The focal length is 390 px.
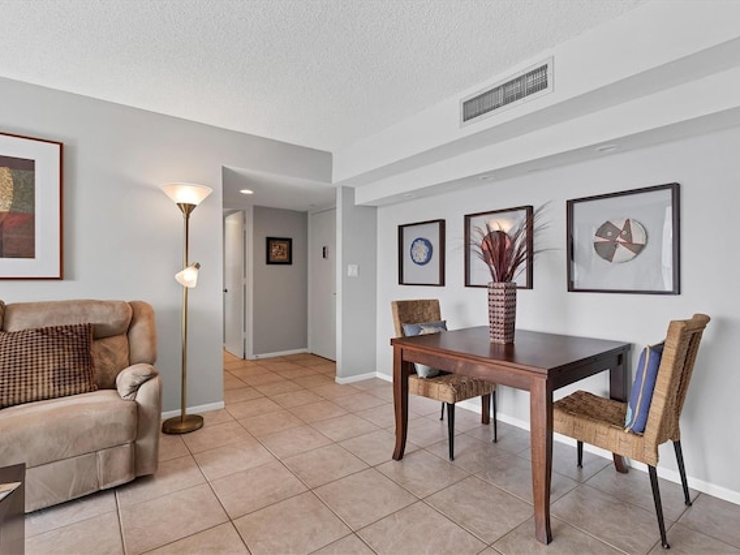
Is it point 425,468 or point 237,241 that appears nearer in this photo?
point 425,468

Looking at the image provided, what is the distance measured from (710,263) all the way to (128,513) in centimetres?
333

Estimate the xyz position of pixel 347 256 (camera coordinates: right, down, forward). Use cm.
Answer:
(-25, -24, 431)

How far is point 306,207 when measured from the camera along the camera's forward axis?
547 centimetres

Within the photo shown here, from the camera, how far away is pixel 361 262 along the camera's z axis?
4.43m

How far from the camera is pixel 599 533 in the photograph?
180cm

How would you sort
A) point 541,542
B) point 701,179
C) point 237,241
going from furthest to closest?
point 237,241 → point 701,179 → point 541,542

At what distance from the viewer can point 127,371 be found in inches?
90.0

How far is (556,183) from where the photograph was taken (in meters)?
2.84

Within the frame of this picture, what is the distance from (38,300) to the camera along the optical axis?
2.70 m

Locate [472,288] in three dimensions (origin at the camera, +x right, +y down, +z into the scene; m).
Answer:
(0.92, 0.10, 3.51)

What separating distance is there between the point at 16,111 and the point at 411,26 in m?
2.69

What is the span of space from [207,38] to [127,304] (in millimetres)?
1861

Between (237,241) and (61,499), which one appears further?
(237,241)

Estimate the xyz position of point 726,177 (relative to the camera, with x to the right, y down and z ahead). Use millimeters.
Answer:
(1906, -534, 2072)

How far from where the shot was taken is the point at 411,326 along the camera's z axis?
3.12m

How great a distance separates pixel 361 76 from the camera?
8.20 ft

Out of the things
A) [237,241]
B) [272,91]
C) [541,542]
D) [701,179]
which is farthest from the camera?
[237,241]

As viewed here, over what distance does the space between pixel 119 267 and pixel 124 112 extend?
1196 millimetres

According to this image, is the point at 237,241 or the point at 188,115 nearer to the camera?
the point at 188,115

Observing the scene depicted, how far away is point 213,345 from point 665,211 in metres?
3.47

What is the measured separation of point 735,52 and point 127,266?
12.5 ft

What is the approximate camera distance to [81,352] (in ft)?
7.87
